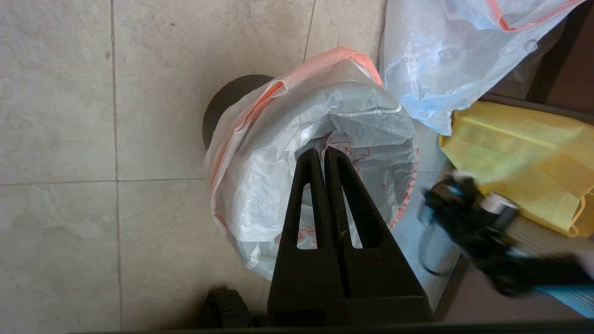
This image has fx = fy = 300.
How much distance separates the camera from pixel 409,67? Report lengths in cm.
57.2 centimeters
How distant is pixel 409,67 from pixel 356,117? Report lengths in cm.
30.1 centimeters
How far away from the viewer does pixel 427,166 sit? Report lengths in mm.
821 millimeters
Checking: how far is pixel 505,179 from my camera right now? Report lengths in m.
0.699 meters
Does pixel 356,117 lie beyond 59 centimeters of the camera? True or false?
false
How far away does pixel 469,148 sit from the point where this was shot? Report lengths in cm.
73.7 centimeters
